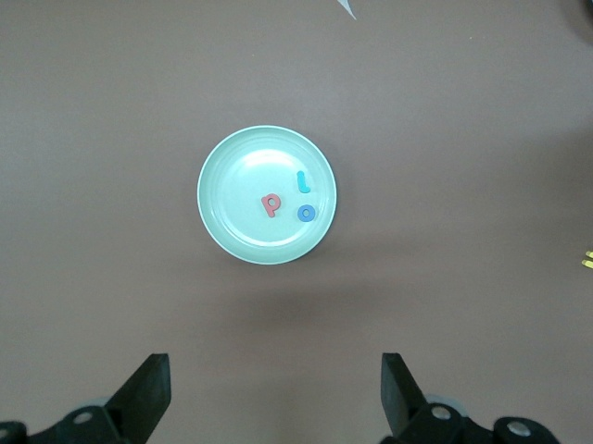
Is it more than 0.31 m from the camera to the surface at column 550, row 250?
Yes

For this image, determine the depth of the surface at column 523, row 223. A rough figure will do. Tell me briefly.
Looks like 0.53 m.

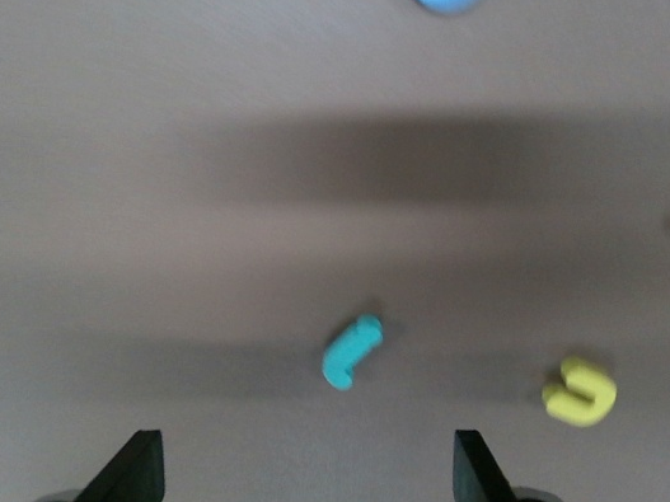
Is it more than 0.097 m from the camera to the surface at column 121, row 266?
Yes

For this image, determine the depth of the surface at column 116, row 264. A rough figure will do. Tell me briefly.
Looks like 0.20 m.

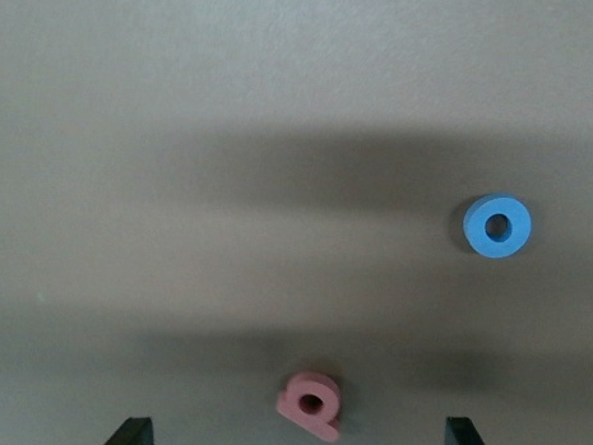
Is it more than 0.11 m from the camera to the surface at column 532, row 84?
Yes

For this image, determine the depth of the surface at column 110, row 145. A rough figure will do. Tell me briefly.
Looks like 0.20 m.

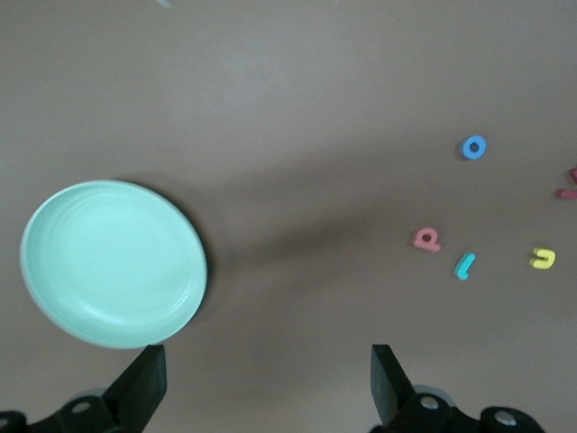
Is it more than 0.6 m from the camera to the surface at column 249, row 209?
No

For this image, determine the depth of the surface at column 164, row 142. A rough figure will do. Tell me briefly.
Looks like 0.37 m.

